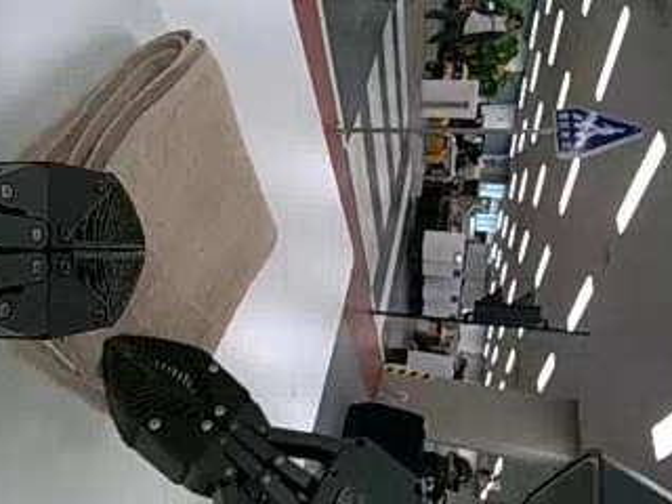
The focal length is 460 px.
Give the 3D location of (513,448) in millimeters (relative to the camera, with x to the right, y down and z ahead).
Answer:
(1969, 2196, 5249)

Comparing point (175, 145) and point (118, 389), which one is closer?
point (118, 389)

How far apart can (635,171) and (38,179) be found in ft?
19.02

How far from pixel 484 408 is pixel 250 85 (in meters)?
5.82

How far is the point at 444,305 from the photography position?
8.07 meters

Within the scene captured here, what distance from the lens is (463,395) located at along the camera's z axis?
18.697ft

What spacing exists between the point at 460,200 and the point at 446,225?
0.50 meters

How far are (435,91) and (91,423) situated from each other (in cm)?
777.8

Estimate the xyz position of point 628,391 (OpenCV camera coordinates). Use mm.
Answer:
(2725, 1307, 4475)

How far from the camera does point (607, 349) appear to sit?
16.601ft

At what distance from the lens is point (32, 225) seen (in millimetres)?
122

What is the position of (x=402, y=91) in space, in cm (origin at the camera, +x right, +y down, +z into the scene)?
(89.7, -221.2, 633.8)

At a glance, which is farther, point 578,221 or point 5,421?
point 578,221

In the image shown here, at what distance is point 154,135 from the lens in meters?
0.24

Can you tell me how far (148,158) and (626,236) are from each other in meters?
5.65

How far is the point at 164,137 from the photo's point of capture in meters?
0.25

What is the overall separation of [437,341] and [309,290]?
7.23 m

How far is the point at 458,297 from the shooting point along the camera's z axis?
805.2 cm

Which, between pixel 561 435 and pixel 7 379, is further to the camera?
pixel 561 435

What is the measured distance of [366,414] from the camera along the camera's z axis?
13.502 ft

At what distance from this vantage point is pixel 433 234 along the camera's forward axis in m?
7.89

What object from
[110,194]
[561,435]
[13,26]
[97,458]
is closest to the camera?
[110,194]

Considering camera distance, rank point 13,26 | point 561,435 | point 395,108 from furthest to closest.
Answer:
point 395,108, point 561,435, point 13,26
